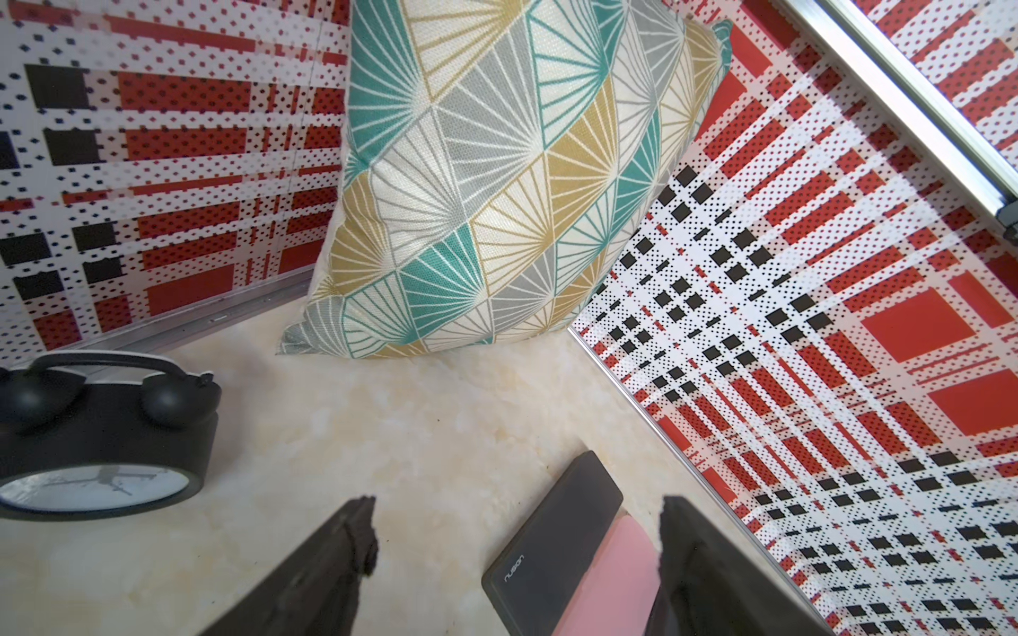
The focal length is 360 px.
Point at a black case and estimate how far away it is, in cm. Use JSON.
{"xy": [532, 579], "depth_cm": 32.0}
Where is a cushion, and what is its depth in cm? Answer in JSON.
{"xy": [525, 113], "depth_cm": 23.6}
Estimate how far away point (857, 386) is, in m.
0.47
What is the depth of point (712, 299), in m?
0.53
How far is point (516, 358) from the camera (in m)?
0.49
